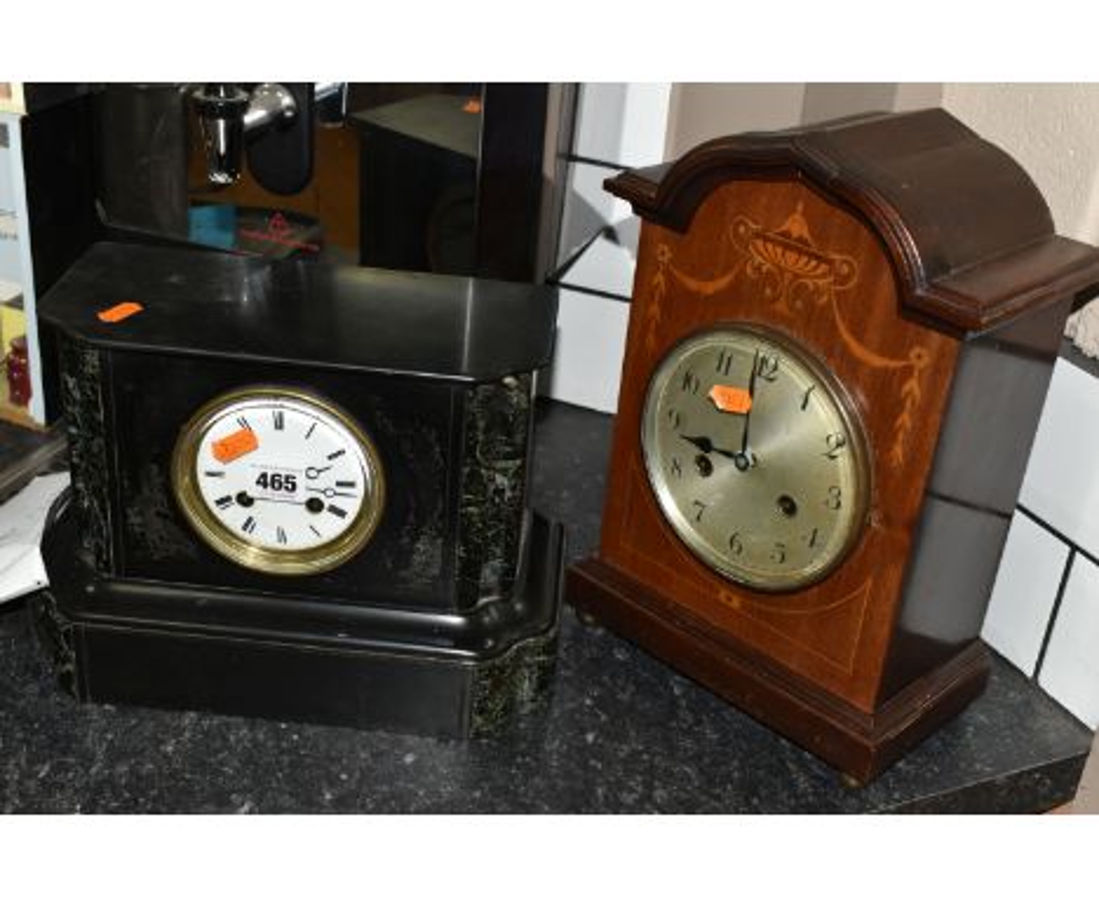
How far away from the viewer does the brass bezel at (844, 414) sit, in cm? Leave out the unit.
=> 118.3
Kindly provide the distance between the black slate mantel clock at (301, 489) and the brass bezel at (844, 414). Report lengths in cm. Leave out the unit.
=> 29.5
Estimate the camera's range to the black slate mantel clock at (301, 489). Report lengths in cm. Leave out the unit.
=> 121.8
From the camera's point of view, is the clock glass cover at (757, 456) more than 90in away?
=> no
